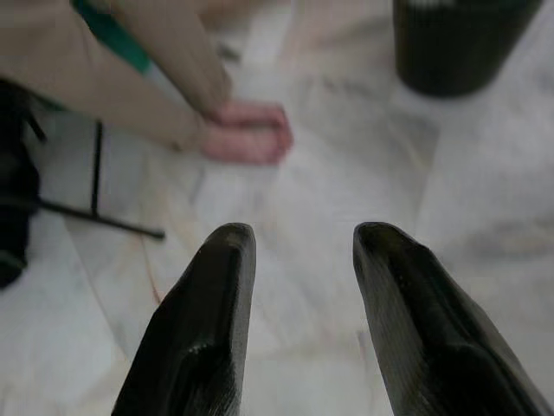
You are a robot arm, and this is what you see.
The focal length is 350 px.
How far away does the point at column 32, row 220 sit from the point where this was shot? approx. 99.6 centimeters
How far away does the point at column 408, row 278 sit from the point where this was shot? approx. 6.8 centimeters
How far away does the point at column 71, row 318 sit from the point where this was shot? approx. 86.3 centimeters
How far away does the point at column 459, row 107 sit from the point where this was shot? approx. 80.1 centimeters
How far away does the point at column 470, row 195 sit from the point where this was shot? approx. 69.4 centimeters
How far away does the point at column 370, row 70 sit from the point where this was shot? approx. 86.5 centimeters
